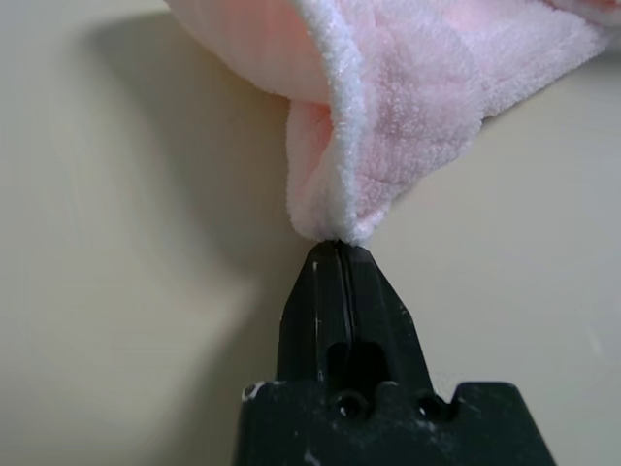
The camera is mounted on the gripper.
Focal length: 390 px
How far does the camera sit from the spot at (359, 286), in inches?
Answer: 3.5in
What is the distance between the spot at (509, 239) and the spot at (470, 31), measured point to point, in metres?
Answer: 0.079m
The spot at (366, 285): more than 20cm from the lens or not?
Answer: No
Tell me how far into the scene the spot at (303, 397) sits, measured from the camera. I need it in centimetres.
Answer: 6.1cm
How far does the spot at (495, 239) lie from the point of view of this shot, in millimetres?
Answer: 126mm
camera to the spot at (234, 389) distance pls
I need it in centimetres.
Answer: 10.5cm
